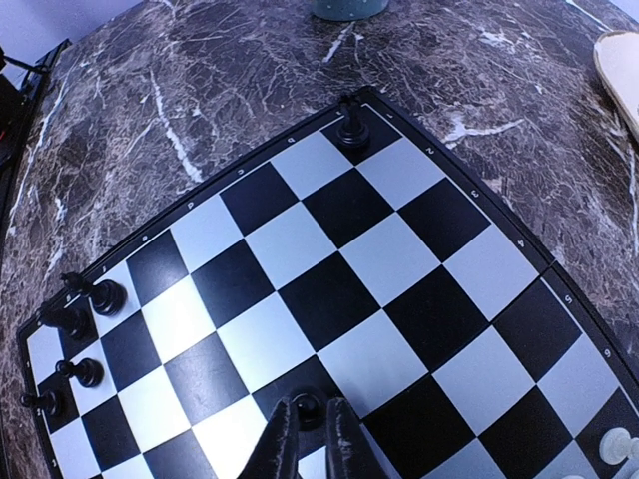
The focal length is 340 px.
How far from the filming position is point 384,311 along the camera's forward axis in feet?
0.43

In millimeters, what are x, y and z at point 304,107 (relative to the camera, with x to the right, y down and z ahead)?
(-4, -86, 211)

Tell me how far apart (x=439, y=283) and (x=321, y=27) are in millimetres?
236

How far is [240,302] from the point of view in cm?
14.5

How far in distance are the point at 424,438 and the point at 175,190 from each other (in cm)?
19.0

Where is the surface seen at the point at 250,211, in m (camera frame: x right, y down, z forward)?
(-0.029, -0.014, 0.164)

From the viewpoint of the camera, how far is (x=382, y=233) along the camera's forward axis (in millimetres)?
146

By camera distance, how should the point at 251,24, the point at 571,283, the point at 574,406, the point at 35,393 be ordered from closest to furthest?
the point at 574,406 → the point at 571,283 → the point at 35,393 → the point at 251,24

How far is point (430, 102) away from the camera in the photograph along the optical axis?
0.639 feet

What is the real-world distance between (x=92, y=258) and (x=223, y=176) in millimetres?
109

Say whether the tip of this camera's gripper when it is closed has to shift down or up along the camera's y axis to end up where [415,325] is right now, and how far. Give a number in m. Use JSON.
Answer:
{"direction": "up", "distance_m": 0.018}

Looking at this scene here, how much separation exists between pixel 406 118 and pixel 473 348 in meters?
0.12

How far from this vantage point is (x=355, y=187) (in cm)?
15.8

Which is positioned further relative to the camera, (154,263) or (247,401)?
(154,263)

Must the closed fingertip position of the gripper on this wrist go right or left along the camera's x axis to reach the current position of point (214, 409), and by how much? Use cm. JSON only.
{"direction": "left", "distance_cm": 4.0}

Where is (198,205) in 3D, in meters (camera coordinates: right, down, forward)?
(-0.058, -0.018, 0.172)

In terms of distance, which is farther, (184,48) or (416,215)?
(184,48)

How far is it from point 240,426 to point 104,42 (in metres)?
0.49

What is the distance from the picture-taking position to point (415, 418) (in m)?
0.11

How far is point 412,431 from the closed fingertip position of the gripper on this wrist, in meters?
0.04

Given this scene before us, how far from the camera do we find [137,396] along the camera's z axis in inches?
5.26

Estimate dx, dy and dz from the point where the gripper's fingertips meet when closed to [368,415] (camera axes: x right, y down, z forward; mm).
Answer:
(22, 14, 22)

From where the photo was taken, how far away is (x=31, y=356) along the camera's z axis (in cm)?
15.4

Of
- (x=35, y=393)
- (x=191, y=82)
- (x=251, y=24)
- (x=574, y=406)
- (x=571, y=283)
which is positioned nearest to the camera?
(x=574, y=406)

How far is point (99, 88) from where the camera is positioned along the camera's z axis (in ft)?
0.96

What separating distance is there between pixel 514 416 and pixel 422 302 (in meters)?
0.06

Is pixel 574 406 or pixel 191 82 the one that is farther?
pixel 191 82
